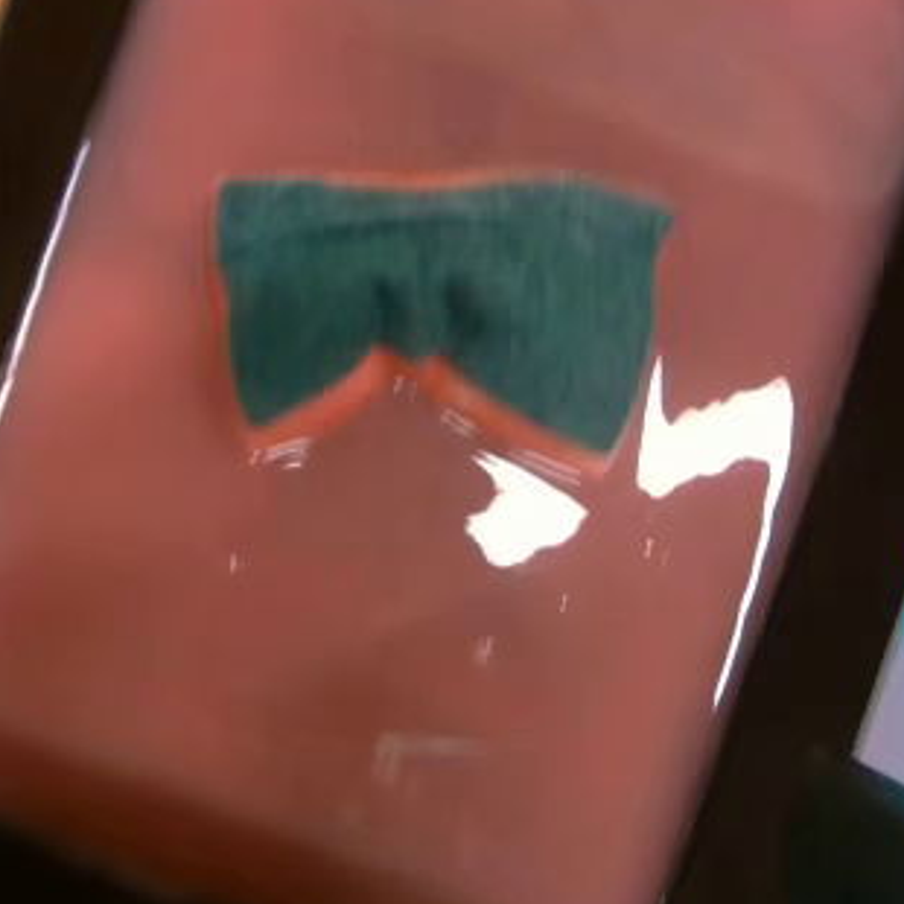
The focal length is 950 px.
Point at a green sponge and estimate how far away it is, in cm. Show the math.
Position in the image: (488, 275)
Edges: (227, 287), (651, 320)
Size in pixels = √((651 − 227)² + (320 − 287)²) = 425 px
Physical size ≈ 8.1 cm
Distance from the camera = focal length × physical size / size in pixels = 950 × 8.1 / 425 = 18.1 cm
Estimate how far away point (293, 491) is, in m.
0.20
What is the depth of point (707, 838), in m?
0.19
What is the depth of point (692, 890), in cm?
19.1
